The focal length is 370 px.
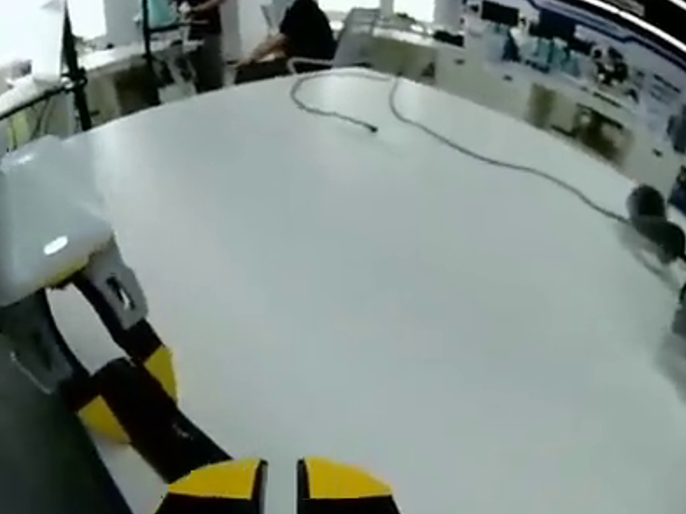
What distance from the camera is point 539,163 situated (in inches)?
27.21

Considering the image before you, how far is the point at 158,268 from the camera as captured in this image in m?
0.337

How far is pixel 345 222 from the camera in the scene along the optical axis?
43.0 centimetres

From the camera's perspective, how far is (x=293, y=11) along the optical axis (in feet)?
6.097

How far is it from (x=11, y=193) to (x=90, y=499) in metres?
0.200

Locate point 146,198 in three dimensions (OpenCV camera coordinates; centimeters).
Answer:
(-25.9, -8.2, 43.8)

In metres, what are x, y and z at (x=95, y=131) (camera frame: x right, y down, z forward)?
(-0.526, -0.288, 0.641)

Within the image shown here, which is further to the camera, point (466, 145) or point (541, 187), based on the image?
point (466, 145)

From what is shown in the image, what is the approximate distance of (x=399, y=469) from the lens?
21.8cm

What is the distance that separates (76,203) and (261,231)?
27.9 centimetres

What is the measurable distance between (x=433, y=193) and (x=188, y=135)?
445 mm

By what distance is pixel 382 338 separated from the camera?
305mm

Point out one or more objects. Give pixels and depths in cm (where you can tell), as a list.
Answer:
- cable (459, 147)
- remote (174, 439): 19.9 cm

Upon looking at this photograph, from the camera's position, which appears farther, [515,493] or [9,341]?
[515,493]

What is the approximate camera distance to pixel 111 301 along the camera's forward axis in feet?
0.622

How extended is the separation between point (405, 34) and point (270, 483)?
3499 mm

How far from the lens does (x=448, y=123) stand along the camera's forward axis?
79.9 cm

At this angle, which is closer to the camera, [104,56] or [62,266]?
[62,266]
